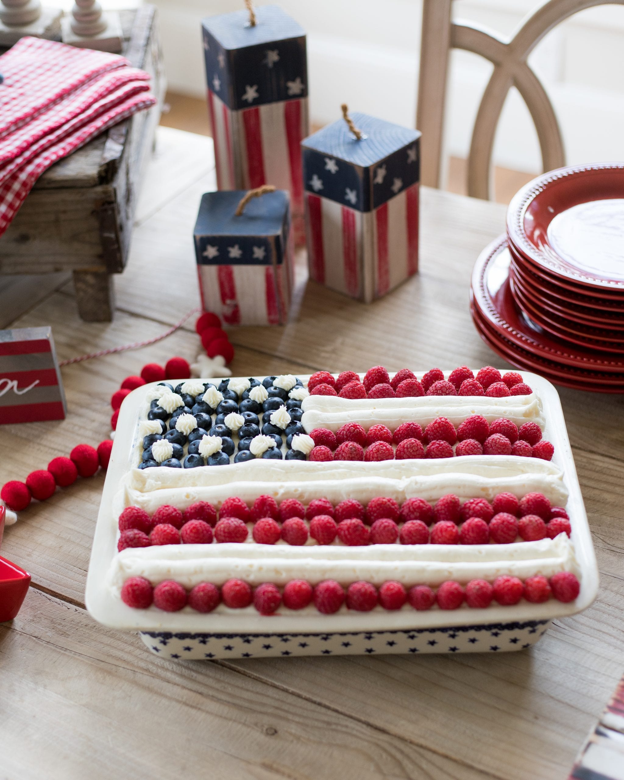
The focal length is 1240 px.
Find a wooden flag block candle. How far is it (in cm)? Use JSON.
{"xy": [363, 205], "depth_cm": 110.5}
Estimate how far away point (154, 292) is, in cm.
120.3
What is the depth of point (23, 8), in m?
1.285
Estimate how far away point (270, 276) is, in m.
1.118
